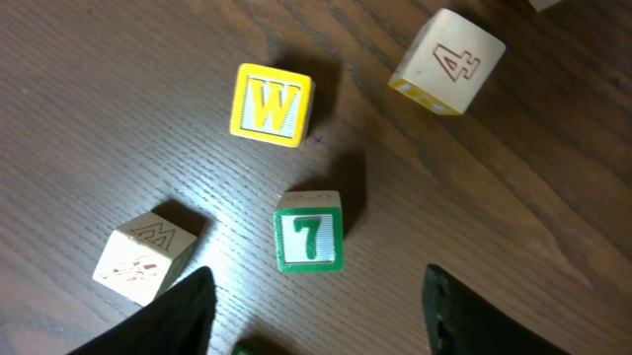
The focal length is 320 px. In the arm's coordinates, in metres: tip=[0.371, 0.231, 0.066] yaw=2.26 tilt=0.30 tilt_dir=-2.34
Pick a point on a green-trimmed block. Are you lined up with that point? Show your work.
Green-trimmed block: pixel (308, 213)
Spot straight below the gripper: (316, 246)
Error right in the picture: about -0.003 m
Error up in the picture: about 0.013 m
Picture right, in the arm's axes = (cos(yaw), sin(yaw)) = (cos(2.26), sin(2.26)) = (-0.636, 0.772)
Picture up, in the arm's axes = (-sin(yaw), cos(yaw)) = (-0.772, -0.636)
Move = error right * picture right + error up * picture up = -0.003 * (-0.636, 0.772) + 0.013 * (-0.772, -0.636) = (-0.008, -0.011) m
New position = tip + move = (0.371, 0.231) + (-0.008, -0.011) = (0.363, 0.220) m
Distance to move = sqrt((-0.008)^2 + (-0.011)^2) = 0.014 m
Lined up (within 0.02 m)? 0.014 < 0.02, so yes
